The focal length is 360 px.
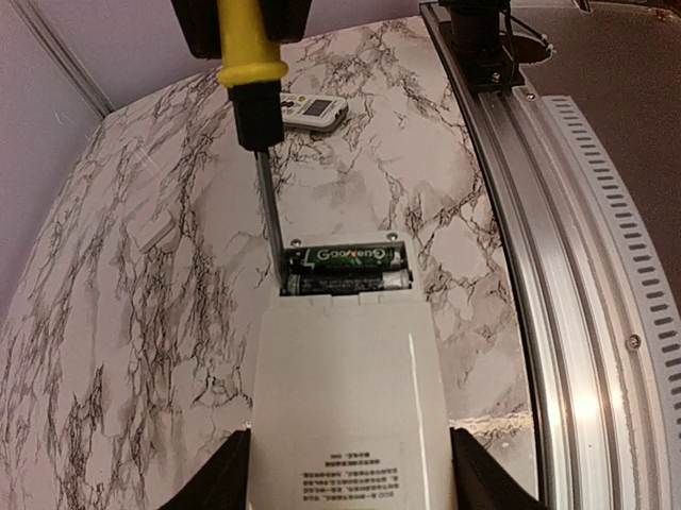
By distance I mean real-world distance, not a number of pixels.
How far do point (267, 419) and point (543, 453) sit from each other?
189 millimetres

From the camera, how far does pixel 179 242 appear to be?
356mm

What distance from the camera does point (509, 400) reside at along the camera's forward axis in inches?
8.09

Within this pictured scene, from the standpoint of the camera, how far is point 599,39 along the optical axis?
37.1 centimetres

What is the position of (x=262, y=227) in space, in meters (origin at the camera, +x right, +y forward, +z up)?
(-0.080, 0.333, 0.033)

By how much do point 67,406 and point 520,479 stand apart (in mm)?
425

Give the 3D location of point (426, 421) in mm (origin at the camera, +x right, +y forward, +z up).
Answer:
(21, 87, -41)

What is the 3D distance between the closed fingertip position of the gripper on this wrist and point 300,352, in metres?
0.03

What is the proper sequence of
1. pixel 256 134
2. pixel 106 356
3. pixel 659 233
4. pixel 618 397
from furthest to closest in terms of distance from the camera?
pixel 106 356 > pixel 659 233 > pixel 618 397 > pixel 256 134

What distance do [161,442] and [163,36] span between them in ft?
2.29

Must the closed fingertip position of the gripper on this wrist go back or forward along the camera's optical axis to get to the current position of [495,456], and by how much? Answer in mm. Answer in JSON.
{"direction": "forward", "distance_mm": 97}

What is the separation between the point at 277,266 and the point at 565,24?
1.945 ft

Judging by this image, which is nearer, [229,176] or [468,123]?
[468,123]

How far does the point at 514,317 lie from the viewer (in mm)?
232

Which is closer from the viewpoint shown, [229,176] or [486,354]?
[486,354]

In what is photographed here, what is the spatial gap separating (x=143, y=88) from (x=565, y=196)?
808 millimetres

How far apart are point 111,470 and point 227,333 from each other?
179 mm

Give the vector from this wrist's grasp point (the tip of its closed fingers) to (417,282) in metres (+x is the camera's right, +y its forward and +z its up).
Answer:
(0.023, 0.026, 0.047)

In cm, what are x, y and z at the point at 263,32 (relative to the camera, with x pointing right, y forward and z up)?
(-2.0, 7.3, 5.5)

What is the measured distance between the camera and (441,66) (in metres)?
0.40

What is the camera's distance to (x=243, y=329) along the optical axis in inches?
11.11

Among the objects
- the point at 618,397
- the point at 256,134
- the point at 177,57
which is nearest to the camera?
the point at 256,134

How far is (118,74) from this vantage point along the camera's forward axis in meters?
0.61

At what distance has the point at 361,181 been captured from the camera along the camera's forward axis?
1.085ft

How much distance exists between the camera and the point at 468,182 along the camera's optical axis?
11.78 inches

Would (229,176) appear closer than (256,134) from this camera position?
No

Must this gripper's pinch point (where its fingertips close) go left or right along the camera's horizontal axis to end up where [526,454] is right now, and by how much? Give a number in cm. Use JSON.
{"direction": "right", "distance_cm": 11.1}
